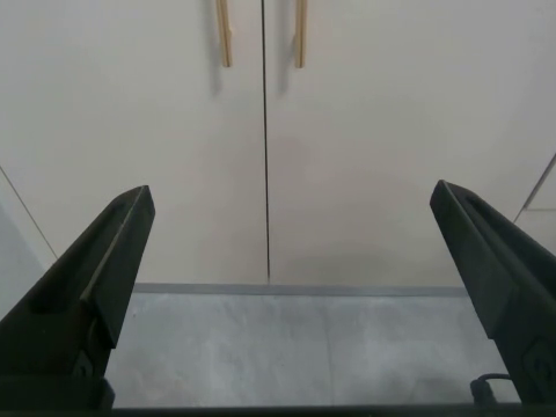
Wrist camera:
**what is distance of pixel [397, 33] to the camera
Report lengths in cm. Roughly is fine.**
41 cm

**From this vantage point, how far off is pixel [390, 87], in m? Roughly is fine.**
0.45 m

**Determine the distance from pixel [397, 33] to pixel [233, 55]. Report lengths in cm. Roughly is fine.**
18 cm

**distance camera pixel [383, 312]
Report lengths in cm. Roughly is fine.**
81 cm

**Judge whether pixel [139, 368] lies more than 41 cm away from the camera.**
Yes

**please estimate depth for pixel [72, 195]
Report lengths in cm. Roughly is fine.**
57 cm

